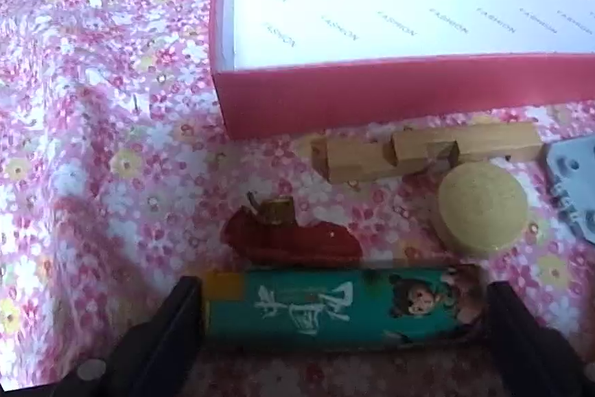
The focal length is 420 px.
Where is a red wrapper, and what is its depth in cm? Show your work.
Location: (290, 237)
Edges: (223, 226), (358, 240)
Apparent size = √((358 - 223)² + (240 - 226)²) = 136 px
Physical size ≈ 4.1 cm
Depth = focal length · physical size / apparent size = 420 · 4.1 / 136 = 12.7 cm
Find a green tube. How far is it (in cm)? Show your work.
Location: (338, 308)
Edges: (342, 268), (344, 349)
Apparent size = √((344 - 342)² + (349 - 268)²) = 81 px
Physical size ≈ 2.2 cm
Depth = focal length · physical size / apparent size = 420 · 2.2 / 81 = 11.4 cm
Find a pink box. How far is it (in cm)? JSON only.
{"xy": [464, 95], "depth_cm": 14.6}
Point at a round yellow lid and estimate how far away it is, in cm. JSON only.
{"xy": [483, 205], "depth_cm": 12.4}
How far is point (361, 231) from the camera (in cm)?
13.1
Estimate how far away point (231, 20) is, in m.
0.179
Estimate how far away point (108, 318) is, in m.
0.095
